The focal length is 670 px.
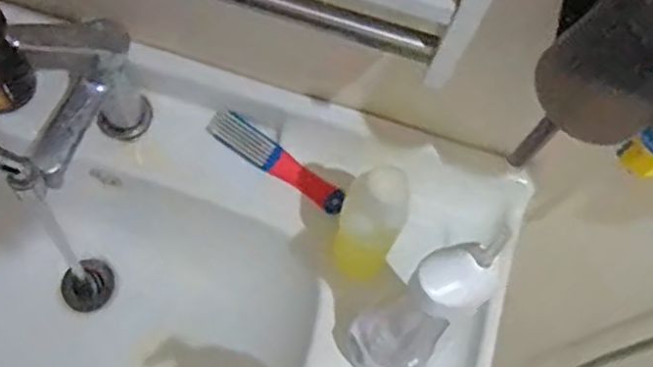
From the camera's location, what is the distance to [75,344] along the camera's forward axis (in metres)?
0.699

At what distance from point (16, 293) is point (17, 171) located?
10.13 inches

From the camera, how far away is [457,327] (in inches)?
23.94

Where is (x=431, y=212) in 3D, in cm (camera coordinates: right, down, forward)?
(9.9, 2.8, 65.4)

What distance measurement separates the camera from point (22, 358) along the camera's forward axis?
0.685 m

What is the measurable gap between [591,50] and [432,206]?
0.923 ft

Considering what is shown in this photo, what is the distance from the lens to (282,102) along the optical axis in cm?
66.2

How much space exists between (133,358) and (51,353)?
89 millimetres

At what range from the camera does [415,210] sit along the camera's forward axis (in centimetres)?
65.4

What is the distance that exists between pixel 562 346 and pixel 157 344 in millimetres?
681

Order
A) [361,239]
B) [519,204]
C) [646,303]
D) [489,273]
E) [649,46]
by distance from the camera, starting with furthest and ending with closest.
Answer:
[646,303] > [519,204] > [361,239] > [489,273] > [649,46]

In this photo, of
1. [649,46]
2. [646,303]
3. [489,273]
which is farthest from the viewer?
[646,303]

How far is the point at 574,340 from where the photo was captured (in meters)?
1.059

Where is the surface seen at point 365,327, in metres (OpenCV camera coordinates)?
(0.033, 0.124, 0.591)

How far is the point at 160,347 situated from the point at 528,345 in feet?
2.209

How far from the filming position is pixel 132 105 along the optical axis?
0.645 metres

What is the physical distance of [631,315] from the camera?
3.013 feet

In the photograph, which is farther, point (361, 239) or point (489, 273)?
point (361, 239)

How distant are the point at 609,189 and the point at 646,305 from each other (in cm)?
29.4

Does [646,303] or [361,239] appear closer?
[361,239]

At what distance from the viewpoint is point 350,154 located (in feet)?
2.154

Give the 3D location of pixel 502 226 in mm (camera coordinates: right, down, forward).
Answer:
(164, 40, 648)

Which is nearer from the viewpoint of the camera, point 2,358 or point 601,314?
point 2,358
